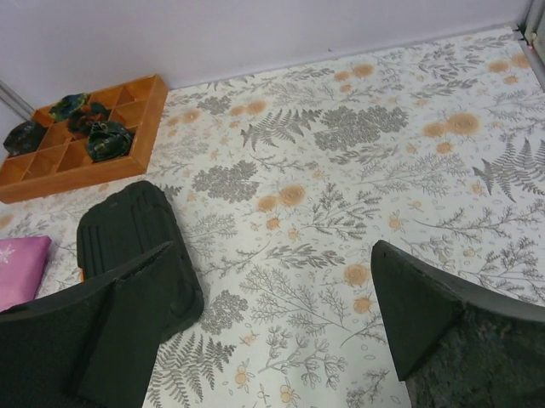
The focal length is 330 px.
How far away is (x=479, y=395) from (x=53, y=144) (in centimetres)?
87.4

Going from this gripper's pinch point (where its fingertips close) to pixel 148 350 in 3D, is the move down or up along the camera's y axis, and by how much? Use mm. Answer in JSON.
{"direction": "down", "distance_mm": 31}

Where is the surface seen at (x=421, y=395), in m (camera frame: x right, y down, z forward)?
(0.043, 0.056, 0.098)

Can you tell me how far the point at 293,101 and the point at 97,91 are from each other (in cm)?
47.9

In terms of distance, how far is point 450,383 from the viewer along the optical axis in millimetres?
82

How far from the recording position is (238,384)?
0.384 metres

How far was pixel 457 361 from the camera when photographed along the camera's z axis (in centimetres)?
7.8

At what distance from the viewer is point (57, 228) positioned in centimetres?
62.2

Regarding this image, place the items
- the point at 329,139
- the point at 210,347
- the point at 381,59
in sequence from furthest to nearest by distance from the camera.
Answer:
the point at 381,59
the point at 329,139
the point at 210,347

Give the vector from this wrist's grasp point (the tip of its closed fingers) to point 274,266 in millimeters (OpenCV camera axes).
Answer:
(-1, 62, 307)

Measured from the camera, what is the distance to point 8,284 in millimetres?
524

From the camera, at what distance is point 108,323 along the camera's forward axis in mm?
88

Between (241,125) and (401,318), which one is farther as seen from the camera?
(241,125)

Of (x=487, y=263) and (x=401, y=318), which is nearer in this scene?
(x=401, y=318)

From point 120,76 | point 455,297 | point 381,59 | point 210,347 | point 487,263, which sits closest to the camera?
point 455,297

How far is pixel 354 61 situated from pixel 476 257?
1.459 ft

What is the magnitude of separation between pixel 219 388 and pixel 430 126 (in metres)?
0.475

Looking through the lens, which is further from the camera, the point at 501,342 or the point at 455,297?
the point at 455,297

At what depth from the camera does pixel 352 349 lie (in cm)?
37.2

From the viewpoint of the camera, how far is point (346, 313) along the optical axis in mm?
396

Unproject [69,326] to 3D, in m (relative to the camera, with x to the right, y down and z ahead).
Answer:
(-0.045, 0.026, 0.072)

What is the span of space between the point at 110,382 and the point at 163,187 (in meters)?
0.545

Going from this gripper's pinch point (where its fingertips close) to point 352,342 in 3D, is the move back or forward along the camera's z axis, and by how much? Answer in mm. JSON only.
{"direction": "forward", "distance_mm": 227}

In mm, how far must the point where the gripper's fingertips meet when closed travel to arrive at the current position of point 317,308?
285

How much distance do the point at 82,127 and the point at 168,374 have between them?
1.737 feet

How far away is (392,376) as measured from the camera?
13.66 inches

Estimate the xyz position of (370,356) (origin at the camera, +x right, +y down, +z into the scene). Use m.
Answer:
(0.105, 0.164, 0.364)
